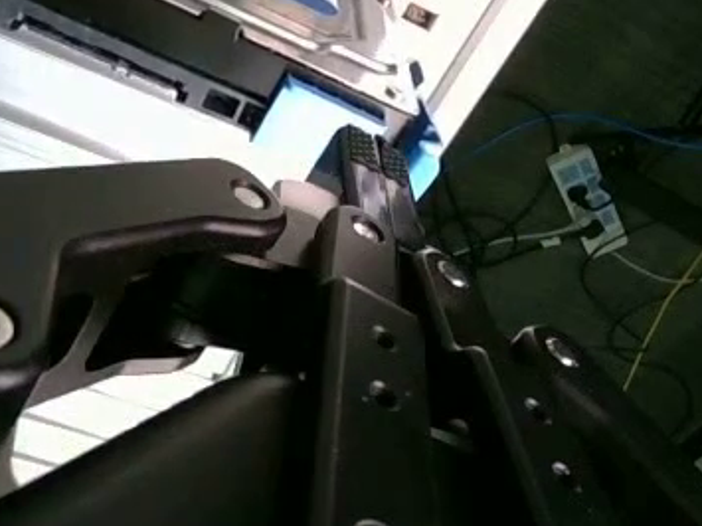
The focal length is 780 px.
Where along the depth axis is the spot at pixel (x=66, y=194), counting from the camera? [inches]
3.6 in
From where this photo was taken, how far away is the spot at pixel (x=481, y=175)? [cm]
135.2 cm
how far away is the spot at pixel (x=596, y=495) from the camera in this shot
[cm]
8.7 cm
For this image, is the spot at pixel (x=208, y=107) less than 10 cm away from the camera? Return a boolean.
False
